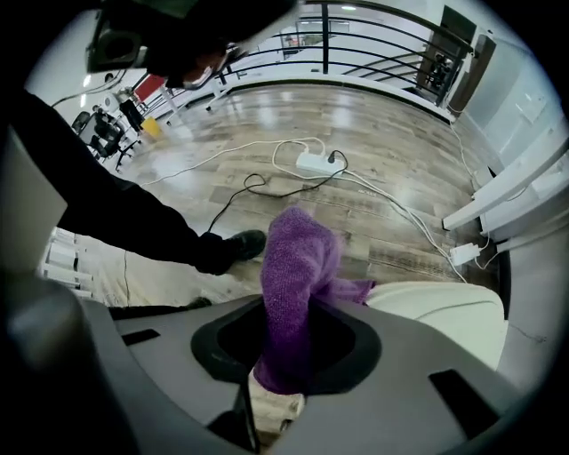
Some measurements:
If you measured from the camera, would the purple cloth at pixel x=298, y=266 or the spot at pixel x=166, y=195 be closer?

purple cloth at pixel x=298, y=266

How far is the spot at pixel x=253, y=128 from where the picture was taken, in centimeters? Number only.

81.2

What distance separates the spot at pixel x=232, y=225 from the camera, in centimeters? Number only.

56.5

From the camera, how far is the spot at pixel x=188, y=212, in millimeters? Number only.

628

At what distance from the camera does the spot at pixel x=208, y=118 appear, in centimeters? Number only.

104.1

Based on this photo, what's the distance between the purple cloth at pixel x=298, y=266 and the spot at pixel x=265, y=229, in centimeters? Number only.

46.0

